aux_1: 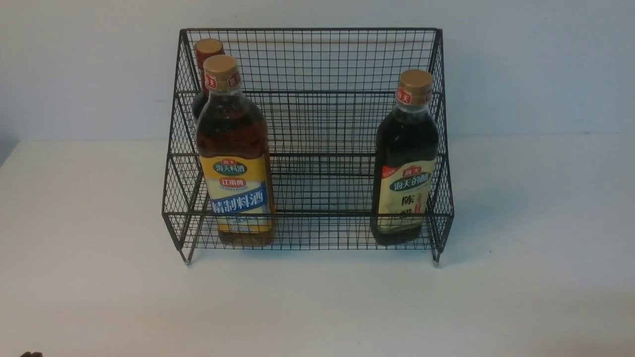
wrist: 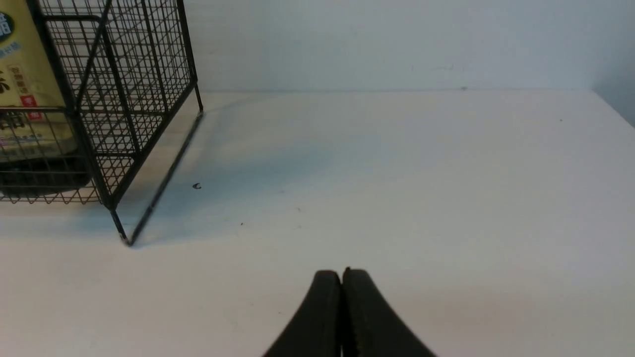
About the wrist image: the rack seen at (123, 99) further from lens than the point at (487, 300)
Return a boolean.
true
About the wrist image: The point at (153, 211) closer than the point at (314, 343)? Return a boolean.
false
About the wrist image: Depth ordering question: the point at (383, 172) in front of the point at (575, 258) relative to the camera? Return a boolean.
false
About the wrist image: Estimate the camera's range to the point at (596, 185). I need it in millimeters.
409
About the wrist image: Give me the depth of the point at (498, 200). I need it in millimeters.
393
